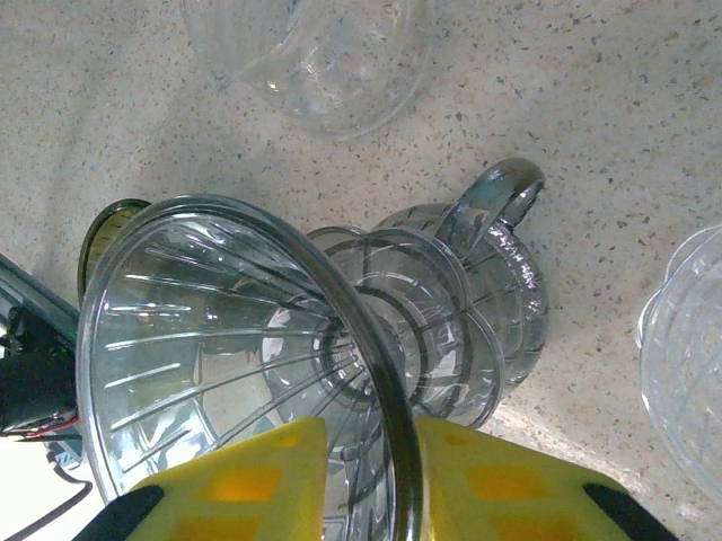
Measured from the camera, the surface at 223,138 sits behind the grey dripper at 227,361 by 17 cm.
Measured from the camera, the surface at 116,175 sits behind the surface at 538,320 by 16 cm.
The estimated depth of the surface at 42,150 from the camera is 42 cm.
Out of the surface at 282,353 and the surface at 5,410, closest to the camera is the surface at 282,353.
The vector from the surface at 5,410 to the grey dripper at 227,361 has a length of 33 cm.
